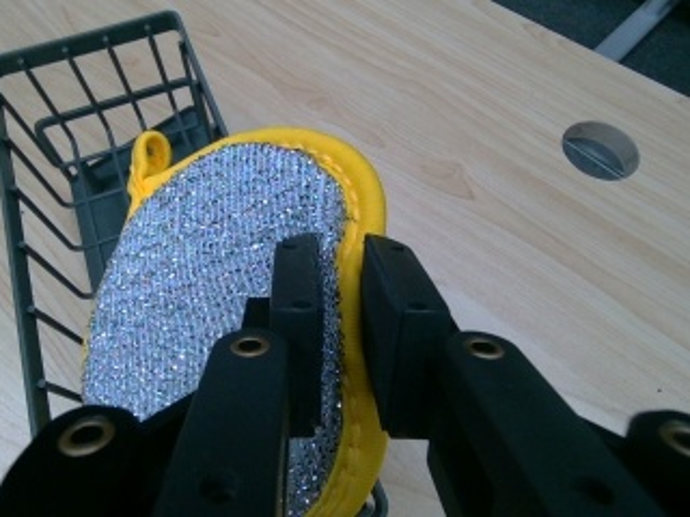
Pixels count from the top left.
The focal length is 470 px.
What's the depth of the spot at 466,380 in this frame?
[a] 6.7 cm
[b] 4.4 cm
[a] 6.7 cm
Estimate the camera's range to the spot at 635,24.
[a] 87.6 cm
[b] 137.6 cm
[b] 137.6 cm
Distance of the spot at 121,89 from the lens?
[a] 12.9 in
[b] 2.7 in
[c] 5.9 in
[a] 12.9 in
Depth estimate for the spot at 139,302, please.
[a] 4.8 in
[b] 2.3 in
[a] 4.8 in
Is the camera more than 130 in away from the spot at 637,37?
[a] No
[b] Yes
[a] No
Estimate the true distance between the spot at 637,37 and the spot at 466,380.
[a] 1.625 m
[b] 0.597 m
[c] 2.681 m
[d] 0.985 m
[a] 1.625 m
